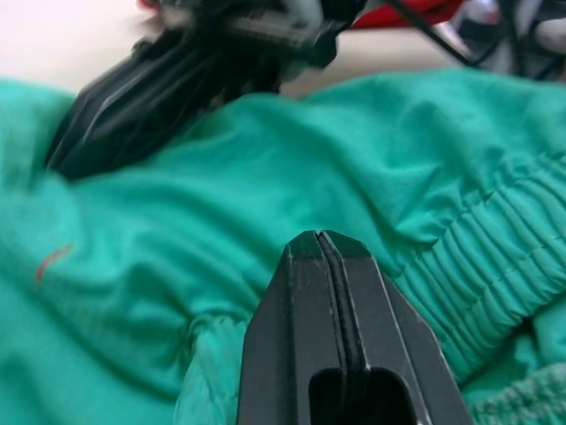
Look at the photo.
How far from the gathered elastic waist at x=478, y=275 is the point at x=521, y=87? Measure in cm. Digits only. 5.8
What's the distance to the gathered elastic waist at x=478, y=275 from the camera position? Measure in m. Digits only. 0.083
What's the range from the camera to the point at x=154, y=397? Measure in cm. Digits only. 7.8
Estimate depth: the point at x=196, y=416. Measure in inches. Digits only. 2.7
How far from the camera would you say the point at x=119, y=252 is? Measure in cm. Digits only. 8.8
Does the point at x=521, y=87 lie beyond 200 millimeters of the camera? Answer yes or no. No.
